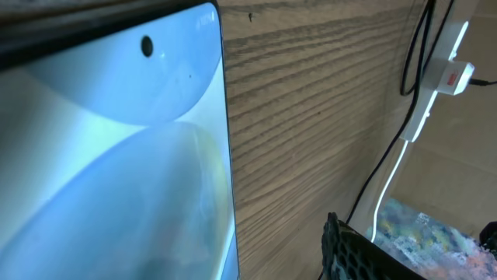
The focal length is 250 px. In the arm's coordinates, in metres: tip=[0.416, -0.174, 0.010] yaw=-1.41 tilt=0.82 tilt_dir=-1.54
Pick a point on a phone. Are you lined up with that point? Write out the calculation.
Phone: at (118, 210)
Spot straight below the gripper: (214, 204)
Gap right in the image ≈ -0.035 m
Gap up in the image ≈ 0.026 m, ignoring height (the point only appears below the landing spot because of the viewpoint)
Image right, in the arm's axes = (cos(yaw), sin(yaw)) = (cos(-1.41), sin(-1.41)) = (0.160, -0.987)
Image up, in the arm's axes = (-sin(yaw), cos(yaw)) = (0.987, 0.160)
Move = gap right × image right + gap up × image up = -0.035 × (0.160, -0.987) + 0.026 × (0.987, 0.160) = (0.020, 0.039) m
New position = tip + move = (0.416, -0.174) + (0.020, 0.039) = (0.436, -0.135) m
Distance to move = √(0.020² + 0.039²) = 0.044 m
Lined up (within 0.02 m)? 0.044 ≥ 0.02, so no
